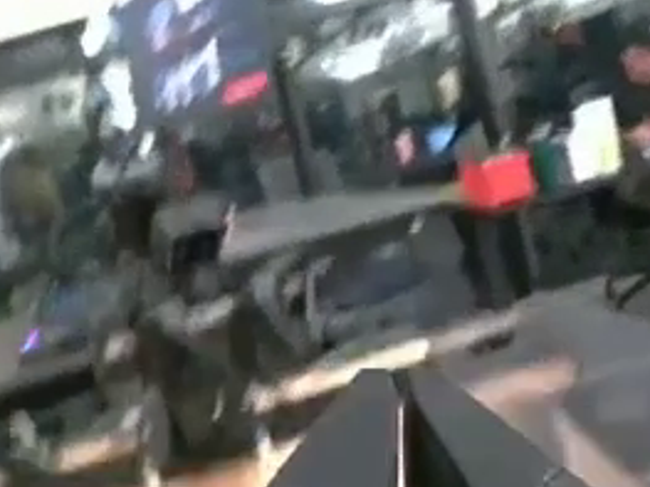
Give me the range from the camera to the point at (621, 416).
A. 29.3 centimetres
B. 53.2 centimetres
B.
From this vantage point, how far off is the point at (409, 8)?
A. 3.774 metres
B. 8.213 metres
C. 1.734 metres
A.
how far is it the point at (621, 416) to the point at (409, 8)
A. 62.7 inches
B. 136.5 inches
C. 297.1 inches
B.
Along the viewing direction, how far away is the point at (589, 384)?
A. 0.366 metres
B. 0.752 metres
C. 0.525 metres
C.
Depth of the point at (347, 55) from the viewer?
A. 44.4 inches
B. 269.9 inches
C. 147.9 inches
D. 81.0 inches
C.
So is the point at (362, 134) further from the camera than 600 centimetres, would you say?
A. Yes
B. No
B.
